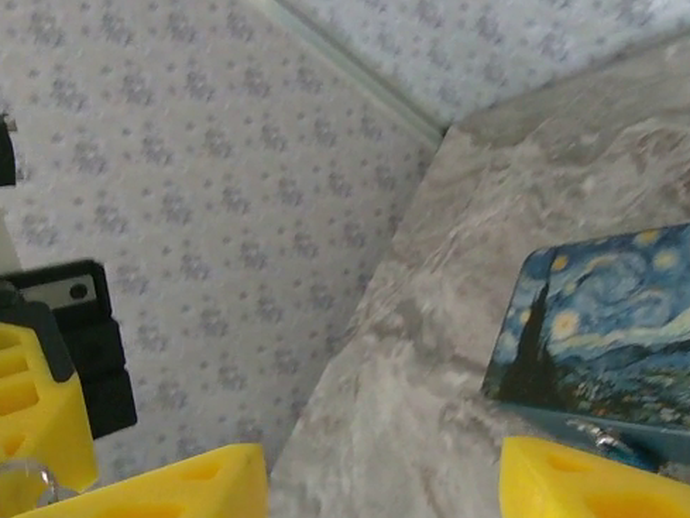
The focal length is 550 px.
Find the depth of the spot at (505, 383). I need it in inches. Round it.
About 15 inches

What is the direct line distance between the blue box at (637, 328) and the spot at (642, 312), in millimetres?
About 10 millimetres

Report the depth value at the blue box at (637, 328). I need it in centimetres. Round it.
About 31 centimetres

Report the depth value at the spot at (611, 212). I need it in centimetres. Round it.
About 49 centimetres

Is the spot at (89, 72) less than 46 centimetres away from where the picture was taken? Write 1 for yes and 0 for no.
0

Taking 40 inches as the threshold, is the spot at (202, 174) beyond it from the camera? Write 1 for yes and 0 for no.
0

